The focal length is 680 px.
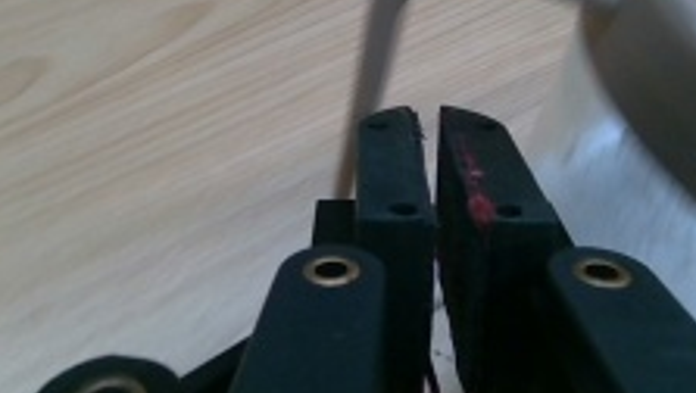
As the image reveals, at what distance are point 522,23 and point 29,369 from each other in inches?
6.32

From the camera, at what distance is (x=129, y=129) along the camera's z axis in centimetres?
16.9

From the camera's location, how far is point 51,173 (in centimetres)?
15.9

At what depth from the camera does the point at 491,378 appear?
8.0cm

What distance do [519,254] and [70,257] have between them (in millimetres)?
105

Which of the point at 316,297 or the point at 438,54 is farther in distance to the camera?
the point at 438,54

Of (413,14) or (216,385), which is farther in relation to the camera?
(413,14)

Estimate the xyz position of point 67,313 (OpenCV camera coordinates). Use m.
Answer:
(-0.056, 0.023, 0.139)

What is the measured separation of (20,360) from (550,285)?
10.7cm

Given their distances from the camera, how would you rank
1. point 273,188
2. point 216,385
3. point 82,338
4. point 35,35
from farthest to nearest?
point 35,35
point 273,188
point 82,338
point 216,385

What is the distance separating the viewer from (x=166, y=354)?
0.136m

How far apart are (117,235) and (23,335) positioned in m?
0.027

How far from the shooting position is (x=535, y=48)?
0.199 meters

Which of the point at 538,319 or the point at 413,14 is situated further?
the point at 413,14

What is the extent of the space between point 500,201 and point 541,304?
14 mm

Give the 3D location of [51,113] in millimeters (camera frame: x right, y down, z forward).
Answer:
(-75, -21, 170)

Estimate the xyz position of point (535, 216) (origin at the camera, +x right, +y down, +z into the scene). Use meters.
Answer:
(0.021, 0.002, 0.078)

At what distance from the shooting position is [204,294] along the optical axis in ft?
0.473

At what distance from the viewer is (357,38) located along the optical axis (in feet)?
0.639

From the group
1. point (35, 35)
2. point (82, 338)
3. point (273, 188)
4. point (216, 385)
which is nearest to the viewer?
point (216, 385)

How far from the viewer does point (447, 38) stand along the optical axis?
19.8 cm

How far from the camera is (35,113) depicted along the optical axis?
17.0 centimetres

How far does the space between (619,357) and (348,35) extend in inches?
5.97
